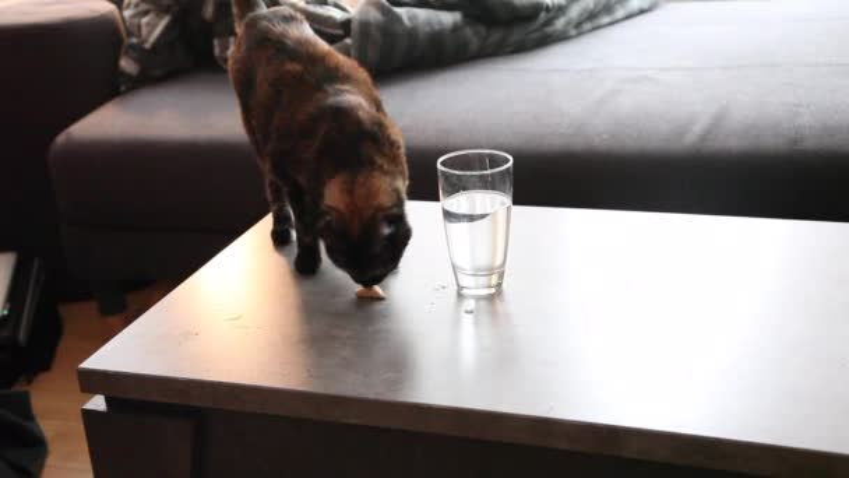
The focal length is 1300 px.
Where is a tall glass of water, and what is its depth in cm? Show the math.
Position in the image: (476, 215)
Endpoints: (474, 150), (479, 294)
Size in the image = √((479 - 474)² + (294 - 150)²) = 144 px
Physical size ≈ 14.0 cm
Distance = focal length × physical size / size in the image = 1300 × 14.0 / 144 = 126.4 cm
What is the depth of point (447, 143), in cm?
179.7
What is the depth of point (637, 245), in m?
1.352
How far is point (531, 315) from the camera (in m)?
1.240
